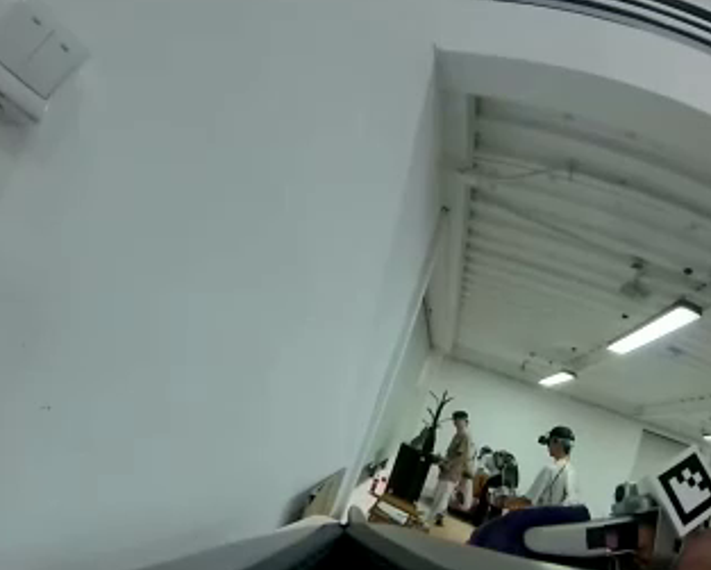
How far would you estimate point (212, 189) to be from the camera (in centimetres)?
47.5

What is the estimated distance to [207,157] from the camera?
455 mm

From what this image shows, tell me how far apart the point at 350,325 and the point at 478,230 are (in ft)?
5.945

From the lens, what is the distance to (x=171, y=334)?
1.468ft

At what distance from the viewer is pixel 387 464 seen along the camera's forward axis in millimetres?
3995

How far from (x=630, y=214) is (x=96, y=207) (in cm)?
235.4

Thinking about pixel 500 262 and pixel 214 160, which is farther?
pixel 500 262

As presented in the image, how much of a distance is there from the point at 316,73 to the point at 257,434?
2.532ft

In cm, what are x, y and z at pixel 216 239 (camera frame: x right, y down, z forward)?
(-20.7, -7.3, 50.3)

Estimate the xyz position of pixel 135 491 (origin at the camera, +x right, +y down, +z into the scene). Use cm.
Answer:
(-33.5, 29.7, 39.6)

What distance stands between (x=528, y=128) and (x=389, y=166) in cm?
103.0

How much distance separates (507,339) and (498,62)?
3.644 m

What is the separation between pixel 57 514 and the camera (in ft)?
0.906

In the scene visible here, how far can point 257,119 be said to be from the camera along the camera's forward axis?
53.0 centimetres

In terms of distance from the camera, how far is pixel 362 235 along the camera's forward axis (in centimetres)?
104.8

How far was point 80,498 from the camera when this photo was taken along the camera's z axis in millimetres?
310

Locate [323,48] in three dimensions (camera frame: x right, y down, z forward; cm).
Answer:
(-5.9, -47.4, 64.2)

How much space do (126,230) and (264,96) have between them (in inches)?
12.39

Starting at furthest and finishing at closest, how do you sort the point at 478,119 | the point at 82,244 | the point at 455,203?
the point at 455,203 > the point at 478,119 > the point at 82,244

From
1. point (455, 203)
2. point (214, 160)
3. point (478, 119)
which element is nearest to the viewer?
point (214, 160)

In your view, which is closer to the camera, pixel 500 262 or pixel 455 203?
pixel 455 203

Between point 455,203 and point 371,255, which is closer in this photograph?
point 371,255

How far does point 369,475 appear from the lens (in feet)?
11.836
